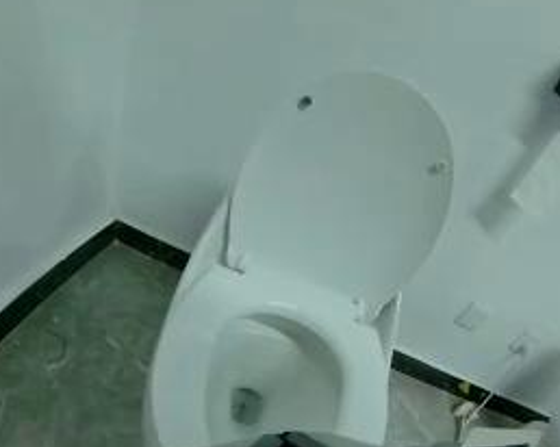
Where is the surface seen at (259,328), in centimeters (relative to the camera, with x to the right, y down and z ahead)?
(-4.0, 20.5, 61.4)

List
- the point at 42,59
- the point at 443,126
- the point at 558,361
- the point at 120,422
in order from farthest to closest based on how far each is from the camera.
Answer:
the point at 558,361, the point at 120,422, the point at 42,59, the point at 443,126

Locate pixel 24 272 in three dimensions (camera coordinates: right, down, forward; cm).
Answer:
(-68.6, 10.9, 73.9)

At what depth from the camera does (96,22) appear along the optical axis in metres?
0.68

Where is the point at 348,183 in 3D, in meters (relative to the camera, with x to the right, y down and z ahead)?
(0.118, -0.071, 0.570)

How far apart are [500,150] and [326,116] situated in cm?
51.9

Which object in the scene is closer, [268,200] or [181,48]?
[268,200]

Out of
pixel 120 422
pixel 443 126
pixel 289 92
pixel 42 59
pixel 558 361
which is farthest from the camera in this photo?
pixel 558 361

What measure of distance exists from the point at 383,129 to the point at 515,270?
2.242 feet

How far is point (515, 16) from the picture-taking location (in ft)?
2.01

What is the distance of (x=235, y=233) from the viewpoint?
60.0 centimetres

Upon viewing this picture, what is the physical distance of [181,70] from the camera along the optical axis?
2.781 ft

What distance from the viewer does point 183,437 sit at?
325 mm

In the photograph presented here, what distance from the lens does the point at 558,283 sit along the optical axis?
32.81 inches

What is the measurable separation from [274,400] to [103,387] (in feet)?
1.46

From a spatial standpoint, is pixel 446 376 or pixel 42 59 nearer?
pixel 42 59

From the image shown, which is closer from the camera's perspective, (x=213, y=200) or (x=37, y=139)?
(x=37, y=139)

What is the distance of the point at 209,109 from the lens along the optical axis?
87.9cm

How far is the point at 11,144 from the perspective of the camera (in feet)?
1.91

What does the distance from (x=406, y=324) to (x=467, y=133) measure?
2.054 ft

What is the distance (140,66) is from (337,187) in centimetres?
68.8

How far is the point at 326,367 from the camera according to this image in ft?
1.84

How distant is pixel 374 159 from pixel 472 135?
1.275 ft
